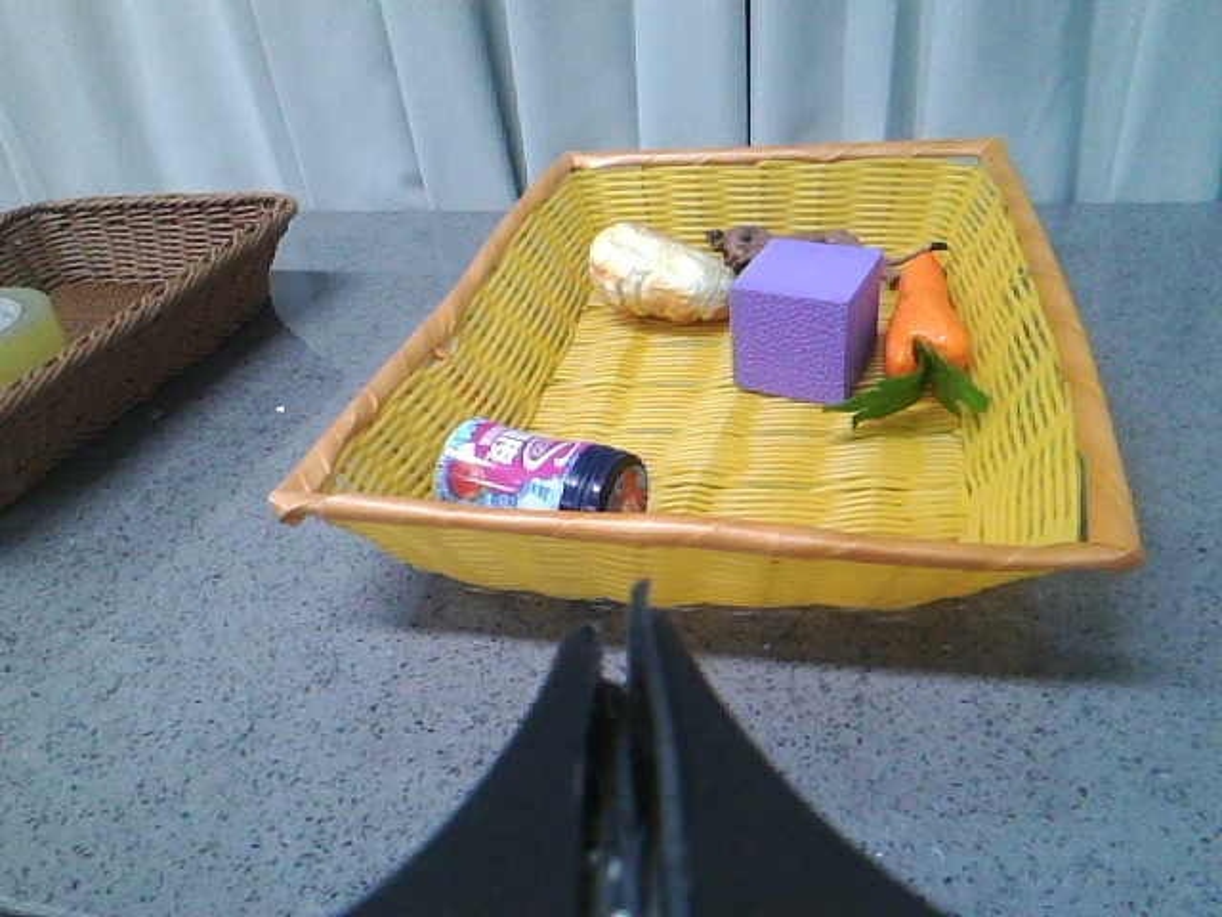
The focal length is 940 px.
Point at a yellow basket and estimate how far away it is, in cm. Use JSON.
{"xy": [783, 505], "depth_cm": 41.0}
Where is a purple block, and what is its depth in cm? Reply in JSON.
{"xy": [804, 300], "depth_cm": 44.6}
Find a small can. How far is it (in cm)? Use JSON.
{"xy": [493, 463], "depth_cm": 37.3}
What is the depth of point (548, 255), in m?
0.57
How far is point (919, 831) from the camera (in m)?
0.28
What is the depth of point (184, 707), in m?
0.35
